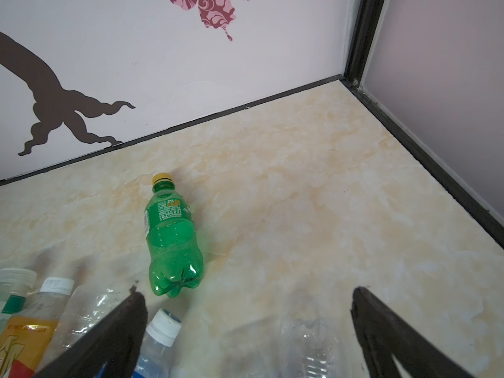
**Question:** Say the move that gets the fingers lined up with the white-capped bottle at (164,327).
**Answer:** Go 8.2 centimetres to the left and 13.3 centimetres down.

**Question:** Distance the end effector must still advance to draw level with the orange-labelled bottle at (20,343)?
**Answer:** About 6.0 centimetres along the axis.

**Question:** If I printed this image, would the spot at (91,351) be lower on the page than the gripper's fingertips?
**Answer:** Yes.

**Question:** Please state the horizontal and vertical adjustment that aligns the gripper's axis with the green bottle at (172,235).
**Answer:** The in-plane displacement from the gripper axis to the green bottle at (172,235) amounts to 8.8 centimetres to the left and 8.3 centimetres down.

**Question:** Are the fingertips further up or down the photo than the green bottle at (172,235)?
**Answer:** In the photo, the fingertips appear further down.

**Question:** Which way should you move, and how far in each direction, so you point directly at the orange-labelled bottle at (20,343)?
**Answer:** 22.5 centimetres to the left and 14.5 centimetres down, roughly.

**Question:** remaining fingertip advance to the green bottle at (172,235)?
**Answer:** Approx. 13.7 centimetres.

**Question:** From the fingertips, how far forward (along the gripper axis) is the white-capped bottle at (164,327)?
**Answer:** Roughly 6.7 centimetres.

